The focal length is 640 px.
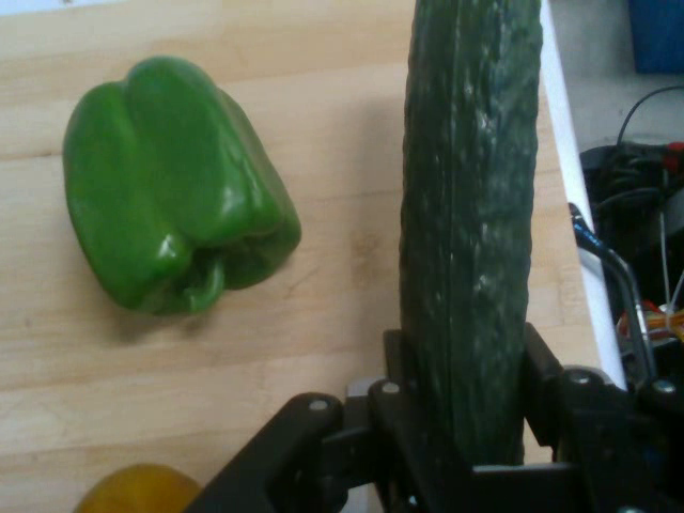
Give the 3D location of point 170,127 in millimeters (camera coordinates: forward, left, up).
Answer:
(214, 57, 42)

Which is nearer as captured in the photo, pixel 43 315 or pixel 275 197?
pixel 275 197

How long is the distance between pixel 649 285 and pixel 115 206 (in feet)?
1.767

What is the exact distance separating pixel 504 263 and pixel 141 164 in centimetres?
12.3

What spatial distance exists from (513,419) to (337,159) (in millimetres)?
147

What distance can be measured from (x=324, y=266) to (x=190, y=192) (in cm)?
7.5

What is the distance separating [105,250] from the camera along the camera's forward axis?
20.5cm

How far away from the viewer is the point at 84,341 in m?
0.260

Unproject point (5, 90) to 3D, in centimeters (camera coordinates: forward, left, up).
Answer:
(28.3, 14.6, 7.2)

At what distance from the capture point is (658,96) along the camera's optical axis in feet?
2.881

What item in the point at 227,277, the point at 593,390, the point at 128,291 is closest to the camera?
the point at 593,390

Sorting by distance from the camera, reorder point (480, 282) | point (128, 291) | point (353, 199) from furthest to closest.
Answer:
1. point (353, 199)
2. point (128, 291)
3. point (480, 282)

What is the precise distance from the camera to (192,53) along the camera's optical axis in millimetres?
284

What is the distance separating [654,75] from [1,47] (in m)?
0.842

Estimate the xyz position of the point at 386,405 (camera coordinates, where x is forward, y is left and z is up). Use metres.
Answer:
(0.128, -0.009, -0.030)

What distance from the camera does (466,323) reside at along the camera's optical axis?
154 millimetres

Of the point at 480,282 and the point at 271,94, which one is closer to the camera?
the point at 480,282

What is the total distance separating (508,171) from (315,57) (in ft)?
0.505

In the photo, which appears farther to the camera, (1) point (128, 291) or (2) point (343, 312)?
(2) point (343, 312)

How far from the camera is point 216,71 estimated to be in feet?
0.927

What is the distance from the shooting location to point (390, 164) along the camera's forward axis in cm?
27.3

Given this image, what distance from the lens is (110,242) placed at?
20.5 cm

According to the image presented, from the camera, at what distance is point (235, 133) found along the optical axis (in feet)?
0.707
